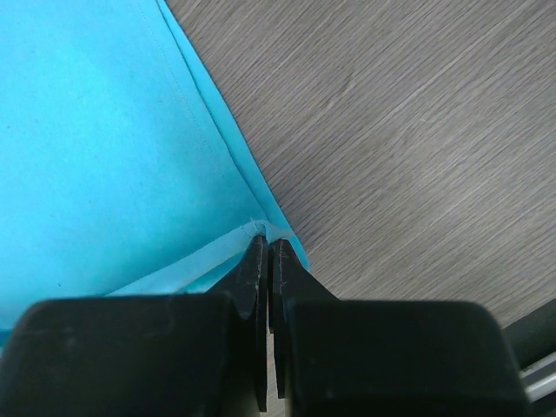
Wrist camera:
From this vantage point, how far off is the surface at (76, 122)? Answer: approx. 9.4 inches
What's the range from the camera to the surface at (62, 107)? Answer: approx. 9.4 inches
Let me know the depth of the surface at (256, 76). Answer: approx. 8.4 inches
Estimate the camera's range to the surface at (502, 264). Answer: approx. 8.2 inches
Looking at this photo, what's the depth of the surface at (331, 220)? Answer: approx. 8.8 inches
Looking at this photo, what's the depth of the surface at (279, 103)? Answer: approx. 8.5 inches
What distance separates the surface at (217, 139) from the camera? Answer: approx. 8.8 inches
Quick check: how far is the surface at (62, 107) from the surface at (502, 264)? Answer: approx. 12.3 inches
